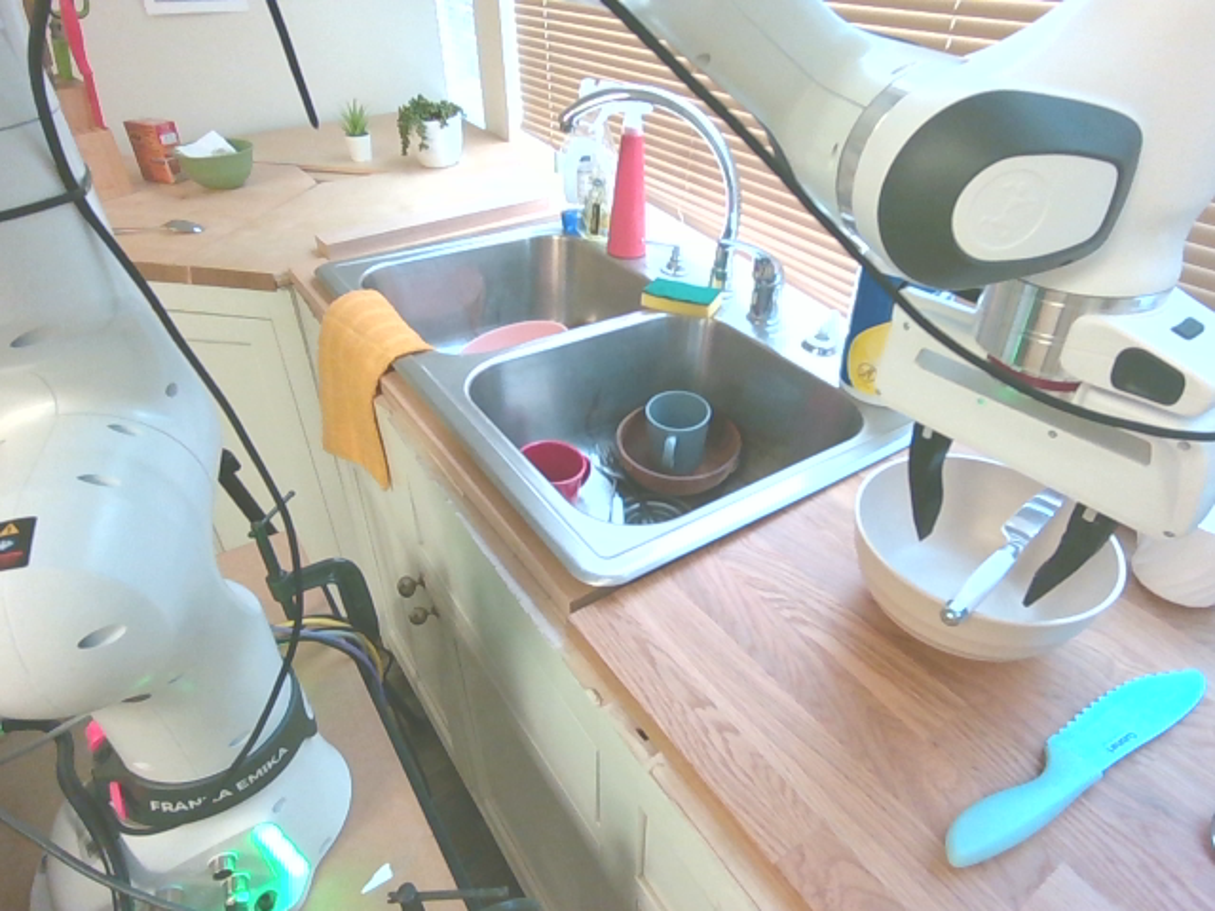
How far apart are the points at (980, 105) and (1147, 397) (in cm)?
17.0
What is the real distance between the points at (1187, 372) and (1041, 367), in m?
0.062
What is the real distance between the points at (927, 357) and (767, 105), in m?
0.187
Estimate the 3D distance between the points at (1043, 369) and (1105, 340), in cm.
3.2
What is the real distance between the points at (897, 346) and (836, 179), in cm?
15.5
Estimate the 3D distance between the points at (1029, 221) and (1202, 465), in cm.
15.8
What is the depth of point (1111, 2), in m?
0.305
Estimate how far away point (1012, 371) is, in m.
0.413
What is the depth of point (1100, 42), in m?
0.303
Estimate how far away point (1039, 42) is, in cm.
31.0
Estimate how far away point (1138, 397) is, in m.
0.364
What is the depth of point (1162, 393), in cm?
35.4
